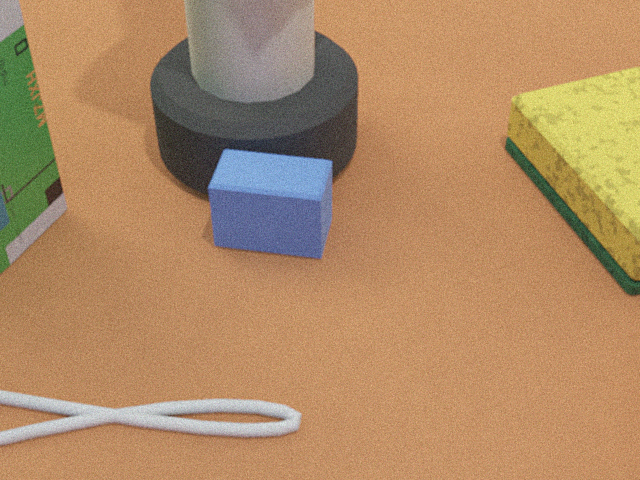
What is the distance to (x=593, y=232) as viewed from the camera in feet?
1.08

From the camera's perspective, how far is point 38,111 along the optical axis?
0.32 metres

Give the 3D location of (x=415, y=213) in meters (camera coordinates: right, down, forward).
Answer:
(0.034, -0.009, 0.352)

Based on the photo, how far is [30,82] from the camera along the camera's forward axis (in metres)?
0.32

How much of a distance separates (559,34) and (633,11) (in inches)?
1.65

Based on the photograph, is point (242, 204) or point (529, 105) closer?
point (242, 204)

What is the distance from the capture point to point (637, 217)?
311 mm

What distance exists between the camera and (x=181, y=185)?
36.4 centimetres

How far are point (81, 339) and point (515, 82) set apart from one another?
20.9 centimetres

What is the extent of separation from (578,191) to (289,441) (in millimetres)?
131

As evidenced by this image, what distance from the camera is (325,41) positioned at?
14.59 inches

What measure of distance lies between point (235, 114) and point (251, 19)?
33 millimetres

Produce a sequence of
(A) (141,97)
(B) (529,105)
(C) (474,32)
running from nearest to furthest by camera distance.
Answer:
1. (B) (529,105)
2. (A) (141,97)
3. (C) (474,32)

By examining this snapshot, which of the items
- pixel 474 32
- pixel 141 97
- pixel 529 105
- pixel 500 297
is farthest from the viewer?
pixel 474 32

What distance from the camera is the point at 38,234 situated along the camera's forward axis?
342 mm

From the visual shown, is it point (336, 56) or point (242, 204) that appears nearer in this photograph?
point (242, 204)

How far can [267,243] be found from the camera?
33.3 centimetres

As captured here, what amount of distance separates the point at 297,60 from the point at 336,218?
5.6 cm

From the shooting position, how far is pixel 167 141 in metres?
0.35

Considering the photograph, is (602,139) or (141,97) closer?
(602,139)

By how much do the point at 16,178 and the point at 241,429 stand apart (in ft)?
0.37

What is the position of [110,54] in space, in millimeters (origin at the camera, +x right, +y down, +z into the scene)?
(-90, -80, 430)

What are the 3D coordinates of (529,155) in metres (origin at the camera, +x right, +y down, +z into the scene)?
(0.075, -0.030, 0.360)
